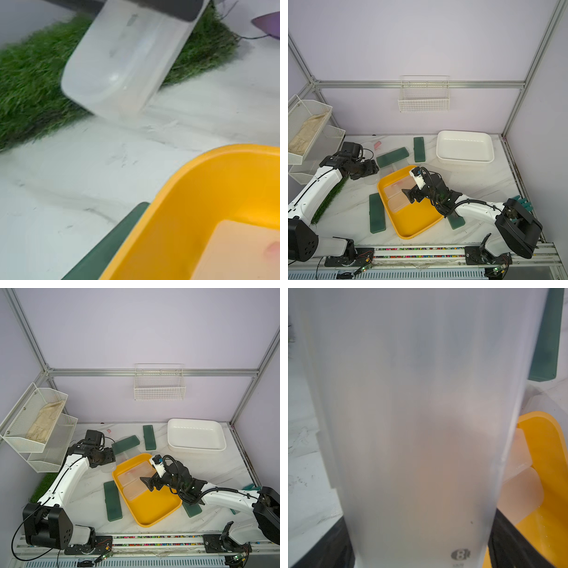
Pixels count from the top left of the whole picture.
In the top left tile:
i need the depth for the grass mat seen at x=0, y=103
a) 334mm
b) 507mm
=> b) 507mm
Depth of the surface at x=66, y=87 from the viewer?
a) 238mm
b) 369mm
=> a) 238mm
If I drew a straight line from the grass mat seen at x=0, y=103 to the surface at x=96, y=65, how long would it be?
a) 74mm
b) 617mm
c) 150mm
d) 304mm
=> d) 304mm
